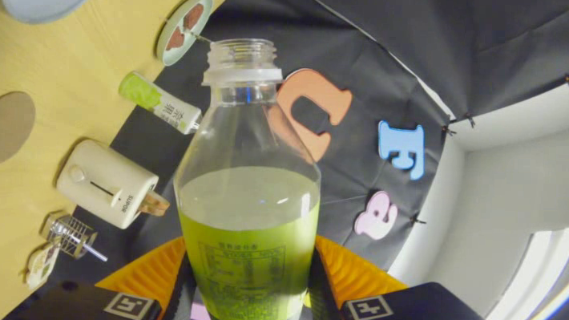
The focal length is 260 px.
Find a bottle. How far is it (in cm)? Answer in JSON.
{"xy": [246, 180], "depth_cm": 9.6}
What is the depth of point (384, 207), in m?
1.04
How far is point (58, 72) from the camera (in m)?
0.32
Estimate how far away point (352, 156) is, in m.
0.98
